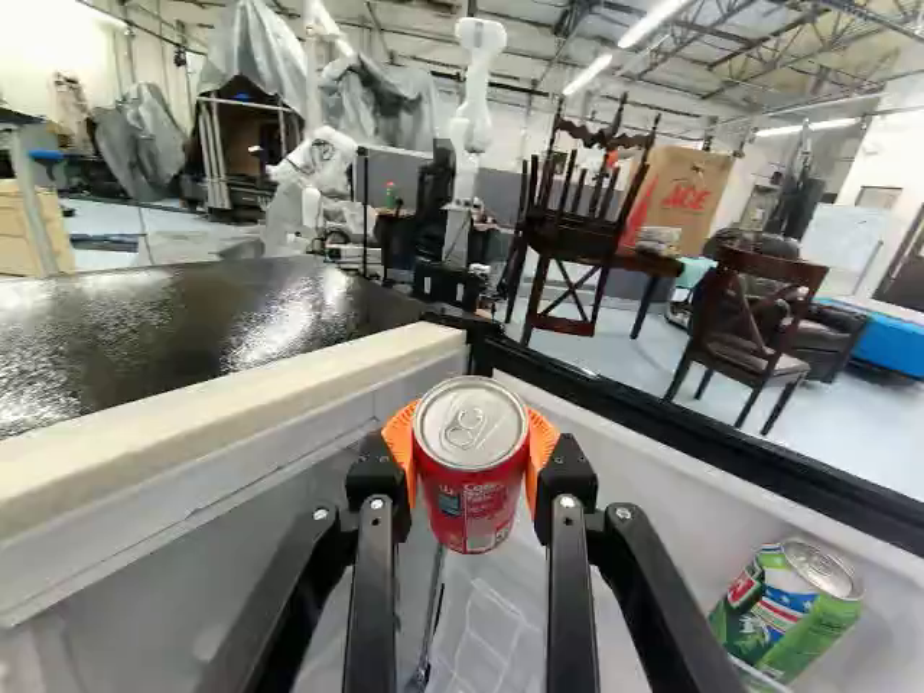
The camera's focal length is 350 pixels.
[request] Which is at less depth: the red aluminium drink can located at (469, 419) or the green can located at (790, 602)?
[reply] The red aluminium drink can.
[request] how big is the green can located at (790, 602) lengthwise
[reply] About 103 millimetres.
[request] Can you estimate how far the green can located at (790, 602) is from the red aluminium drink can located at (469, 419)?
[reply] I get 265 millimetres.
